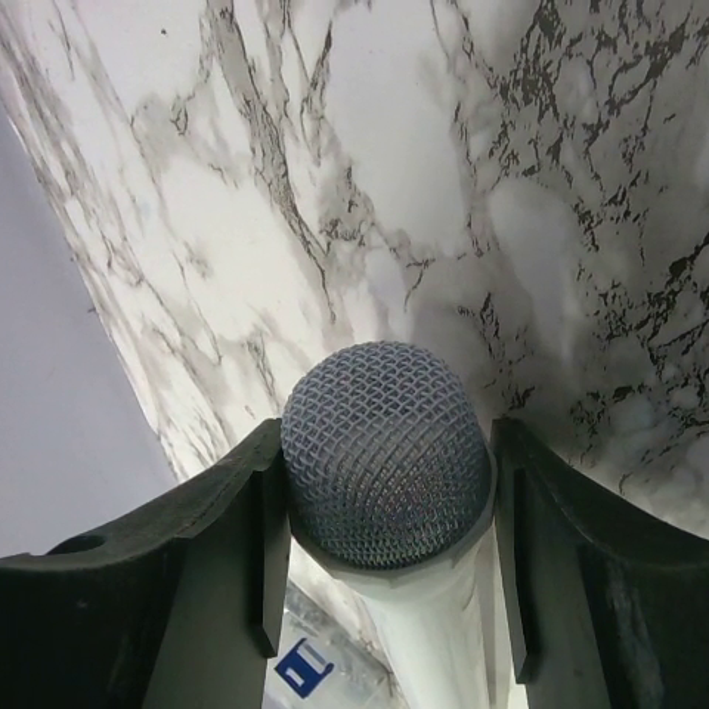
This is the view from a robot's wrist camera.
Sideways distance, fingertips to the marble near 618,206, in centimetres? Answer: right: 4.0
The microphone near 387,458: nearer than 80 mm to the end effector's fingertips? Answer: Yep.
